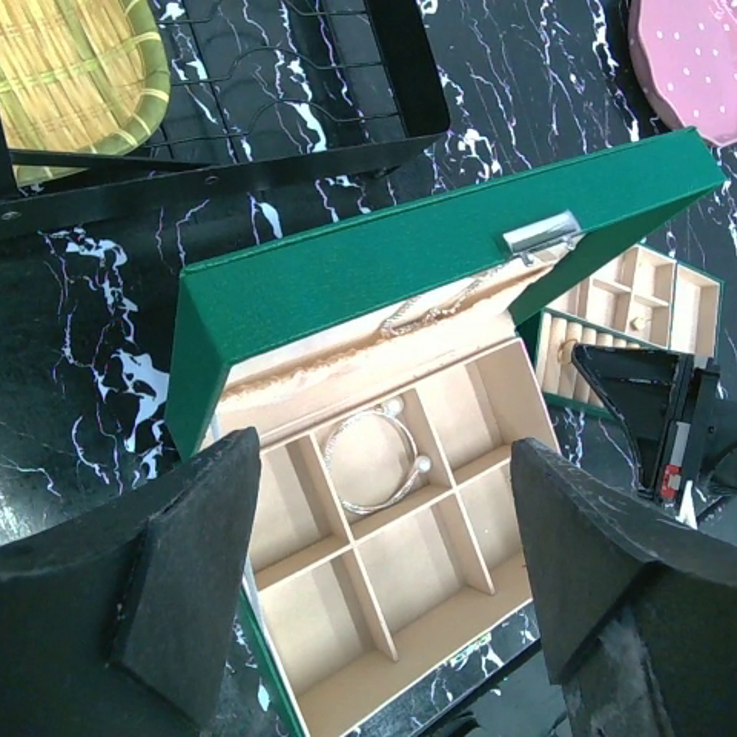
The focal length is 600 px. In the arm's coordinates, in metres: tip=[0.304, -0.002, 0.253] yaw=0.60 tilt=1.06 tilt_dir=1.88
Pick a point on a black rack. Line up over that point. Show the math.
Black rack: at (356, 106)
Going straight down, the gripper lands at: (211, 448)
Error right in the picture: about 0.088 m
Error up in the picture: about 0.242 m
Picture right, in the arm's axes = (cos(yaw), sin(yaw)) = (cos(0.60), sin(0.60)) = (0.825, 0.565)
Picture up, in the arm's axes = (-sin(yaw), cos(yaw)) = (-0.565, 0.825)
Move = error right * picture right + error up * picture up = 0.088 * (0.825, 0.565) + 0.242 * (-0.565, 0.825) = (-0.064, 0.249) m
New position = tip + move = (0.304, -0.002) + (-0.064, 0.249) = (0.240, 0.247) m
Distance to move = sqrt((-0.064)^2 + 0.249^2) = 0.257 m
Lined up before moving (within 0.02 m)? 0.257 >= 0.02, so no
